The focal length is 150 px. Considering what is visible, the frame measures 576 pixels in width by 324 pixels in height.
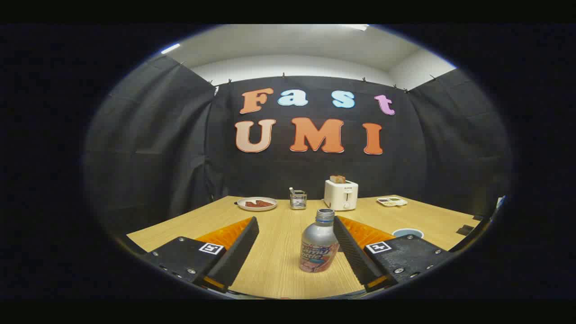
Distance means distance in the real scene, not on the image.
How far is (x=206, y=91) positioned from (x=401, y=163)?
4.979 feet

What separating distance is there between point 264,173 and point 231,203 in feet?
0.92

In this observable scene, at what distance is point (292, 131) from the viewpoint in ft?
2.77

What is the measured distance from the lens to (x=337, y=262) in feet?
0.80

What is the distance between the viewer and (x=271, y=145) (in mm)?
858

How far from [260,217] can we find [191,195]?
0.57 m

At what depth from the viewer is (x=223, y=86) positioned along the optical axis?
0.88 m

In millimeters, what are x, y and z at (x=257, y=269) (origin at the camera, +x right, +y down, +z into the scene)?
(-69, 242, 231)

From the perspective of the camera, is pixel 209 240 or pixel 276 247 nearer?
pixel 209 240

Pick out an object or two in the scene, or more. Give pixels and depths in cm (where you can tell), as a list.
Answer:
- plate (257, 204)
- white toaster (340, 194): 62.6 cm
- blue-rimmed cup (407, 232): 30.2 cm
- silver bottle (319, 243): 19.7 cm
- wooden table (274, 260): 26.9 cm
- small wire holder (297, 199)

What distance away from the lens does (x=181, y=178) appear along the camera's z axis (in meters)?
0.73

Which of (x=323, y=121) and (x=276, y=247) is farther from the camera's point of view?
(x=323, y=121)

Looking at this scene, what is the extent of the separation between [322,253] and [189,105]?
1084mm

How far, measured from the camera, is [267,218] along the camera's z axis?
56.6 centimetres

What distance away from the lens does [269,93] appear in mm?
852

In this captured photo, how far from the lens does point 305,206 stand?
67.2 cm

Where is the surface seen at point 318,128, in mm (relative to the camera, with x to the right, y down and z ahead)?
(162, -265, 834)

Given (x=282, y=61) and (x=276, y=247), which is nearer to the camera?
(x=276, y=247)
